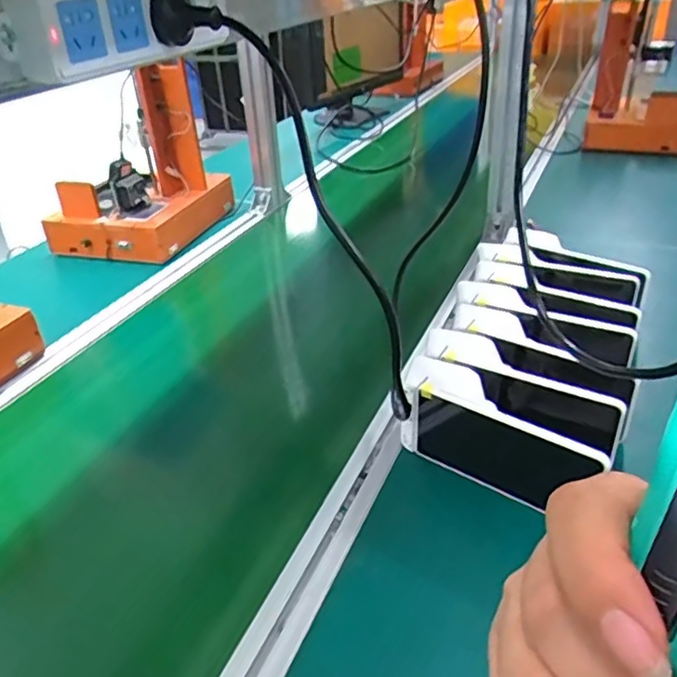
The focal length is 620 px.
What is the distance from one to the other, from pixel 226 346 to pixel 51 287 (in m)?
0.362

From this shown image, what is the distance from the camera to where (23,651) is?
850mm

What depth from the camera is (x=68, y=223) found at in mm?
995

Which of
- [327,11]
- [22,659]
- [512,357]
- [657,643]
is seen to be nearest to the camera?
[657,643]

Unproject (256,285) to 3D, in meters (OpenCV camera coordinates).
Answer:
(-0.165, -0.107, 1.251)

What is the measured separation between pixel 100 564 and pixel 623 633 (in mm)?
923

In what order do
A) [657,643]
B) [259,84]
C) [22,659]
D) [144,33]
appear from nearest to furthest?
[657,643]
[144,33]
[22,659]
[259,84]

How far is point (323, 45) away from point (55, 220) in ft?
2.386

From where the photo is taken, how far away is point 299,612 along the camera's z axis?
468mm

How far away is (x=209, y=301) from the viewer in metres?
1.219

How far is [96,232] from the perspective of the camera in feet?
3.256

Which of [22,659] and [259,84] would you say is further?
[259,84]

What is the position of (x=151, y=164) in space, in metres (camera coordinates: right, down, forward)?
(-0.319, -0.297, 1.059)

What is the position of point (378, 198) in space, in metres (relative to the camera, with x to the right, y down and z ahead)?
(0.094, -0.325, 1.446)

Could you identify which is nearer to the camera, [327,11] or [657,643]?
[657,643]

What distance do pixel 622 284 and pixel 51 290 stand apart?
0.898 m

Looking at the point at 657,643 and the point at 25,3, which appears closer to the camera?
the point at 657,643

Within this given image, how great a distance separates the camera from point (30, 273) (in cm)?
105.4

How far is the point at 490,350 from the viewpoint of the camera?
0.607 m

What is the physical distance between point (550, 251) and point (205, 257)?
1.932ft

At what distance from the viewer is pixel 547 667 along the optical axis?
161mm

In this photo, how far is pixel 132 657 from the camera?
918 millimetres

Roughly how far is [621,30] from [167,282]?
3.540 feet
